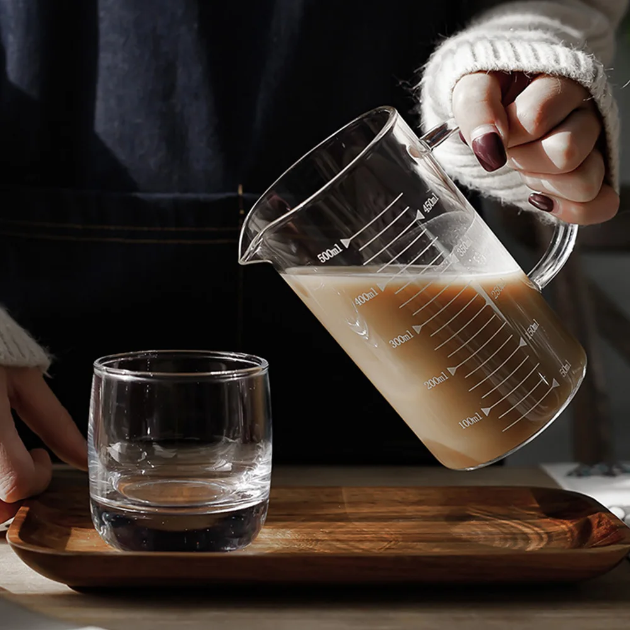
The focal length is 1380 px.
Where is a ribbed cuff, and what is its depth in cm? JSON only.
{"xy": [508, 60], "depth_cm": 61.9}
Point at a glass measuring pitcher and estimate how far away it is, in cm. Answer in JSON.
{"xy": [421, 288], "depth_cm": 56.0}
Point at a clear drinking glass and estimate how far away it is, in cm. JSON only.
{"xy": [179, 450], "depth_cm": 56.5}
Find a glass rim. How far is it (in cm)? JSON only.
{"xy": [157, 375], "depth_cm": 56.0}
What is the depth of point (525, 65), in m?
0.615
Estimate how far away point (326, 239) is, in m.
0.553
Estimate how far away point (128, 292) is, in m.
0.766
